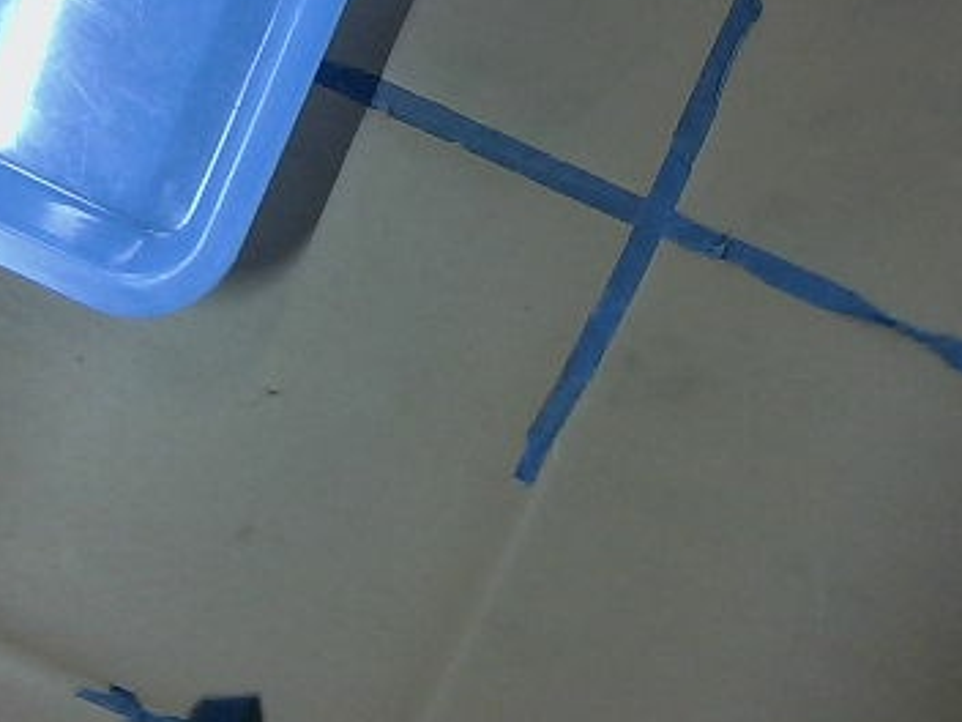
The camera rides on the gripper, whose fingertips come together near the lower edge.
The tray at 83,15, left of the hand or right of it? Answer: I'd say left.
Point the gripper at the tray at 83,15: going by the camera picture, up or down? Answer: Go up to aim at the tray at 83,15.
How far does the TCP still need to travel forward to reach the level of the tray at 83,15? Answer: About 0.264 m along the axis.
